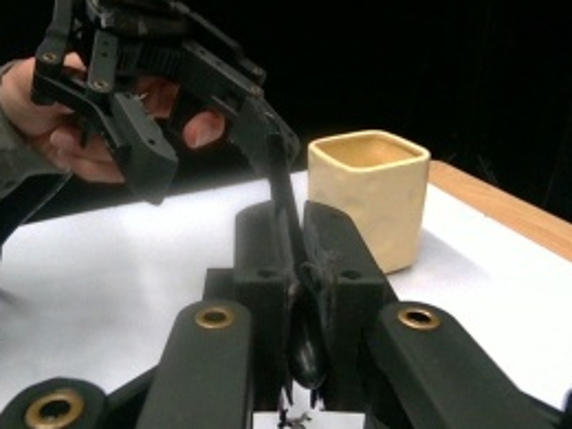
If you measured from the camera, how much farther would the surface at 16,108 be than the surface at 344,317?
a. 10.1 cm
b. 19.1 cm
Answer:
b
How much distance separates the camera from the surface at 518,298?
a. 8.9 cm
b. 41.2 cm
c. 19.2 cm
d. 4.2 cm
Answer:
b
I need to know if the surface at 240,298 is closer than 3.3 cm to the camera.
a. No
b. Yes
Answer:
a
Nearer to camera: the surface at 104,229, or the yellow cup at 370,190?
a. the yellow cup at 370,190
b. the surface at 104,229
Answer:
a
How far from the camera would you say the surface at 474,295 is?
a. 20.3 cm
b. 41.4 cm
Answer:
b
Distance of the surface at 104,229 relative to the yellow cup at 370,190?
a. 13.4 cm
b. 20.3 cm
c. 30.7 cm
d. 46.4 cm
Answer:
c
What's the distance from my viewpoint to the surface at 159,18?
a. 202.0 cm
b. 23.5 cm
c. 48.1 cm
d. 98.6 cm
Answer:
b
